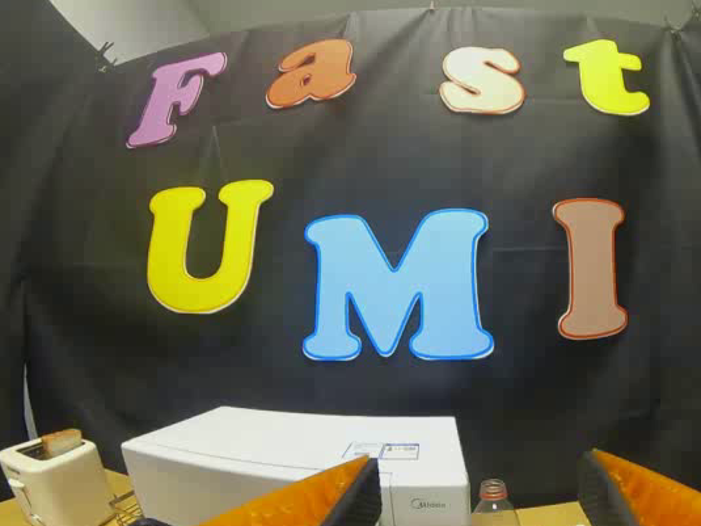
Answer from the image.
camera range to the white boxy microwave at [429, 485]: 32.6 cm.
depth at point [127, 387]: 83.8 cm.
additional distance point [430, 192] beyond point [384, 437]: 31.7 cm.
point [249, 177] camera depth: 90.5 cm.
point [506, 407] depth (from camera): 67.6 cm.
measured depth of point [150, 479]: 37.9 cm.
